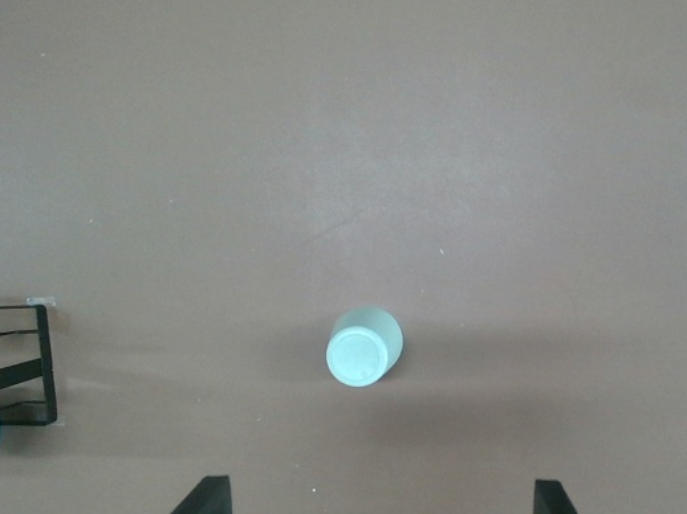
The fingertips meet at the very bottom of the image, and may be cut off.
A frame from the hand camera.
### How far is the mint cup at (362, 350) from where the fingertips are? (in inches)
Around 12 inches.

